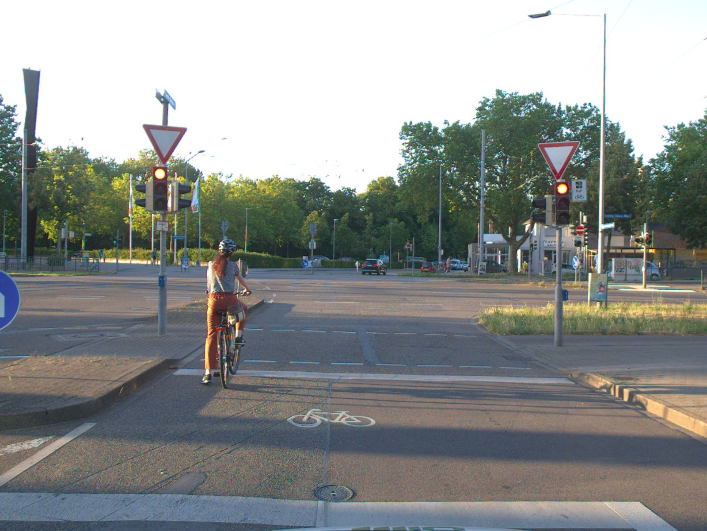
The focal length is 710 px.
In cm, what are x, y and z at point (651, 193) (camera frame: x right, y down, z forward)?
(2432, -563, 5767)

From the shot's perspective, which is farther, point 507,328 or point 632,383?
point 507,328

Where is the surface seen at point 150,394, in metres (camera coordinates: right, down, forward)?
(-2.39, 1.45, 8.49)

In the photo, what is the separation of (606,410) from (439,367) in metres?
3.58

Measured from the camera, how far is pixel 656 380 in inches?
364

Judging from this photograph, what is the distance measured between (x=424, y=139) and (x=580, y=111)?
15.3 m

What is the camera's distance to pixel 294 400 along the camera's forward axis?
324 inches

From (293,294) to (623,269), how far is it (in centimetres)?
2859

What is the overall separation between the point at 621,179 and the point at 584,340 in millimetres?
46992

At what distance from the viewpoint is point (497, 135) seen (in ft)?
205

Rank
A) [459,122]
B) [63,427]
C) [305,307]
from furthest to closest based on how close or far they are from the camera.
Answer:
1. [459,122]
2. [305,307]
3. [63,427]

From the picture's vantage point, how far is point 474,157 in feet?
217

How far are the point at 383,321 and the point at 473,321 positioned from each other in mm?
2618

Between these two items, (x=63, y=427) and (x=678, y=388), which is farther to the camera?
(x=678, y=388)

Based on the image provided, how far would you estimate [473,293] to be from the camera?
1223 inches

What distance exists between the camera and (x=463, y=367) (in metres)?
11.0

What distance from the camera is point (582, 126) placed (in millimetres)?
70083

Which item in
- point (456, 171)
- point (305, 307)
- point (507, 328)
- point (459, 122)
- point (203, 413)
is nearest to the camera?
point (203, 413)

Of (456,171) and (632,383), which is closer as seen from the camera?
(632,383)

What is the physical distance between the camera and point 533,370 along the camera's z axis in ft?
36.0

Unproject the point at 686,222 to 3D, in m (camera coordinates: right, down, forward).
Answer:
(29.48, -3.59, 62.52)

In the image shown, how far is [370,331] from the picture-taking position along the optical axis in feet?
53.0

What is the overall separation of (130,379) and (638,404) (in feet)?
19.6
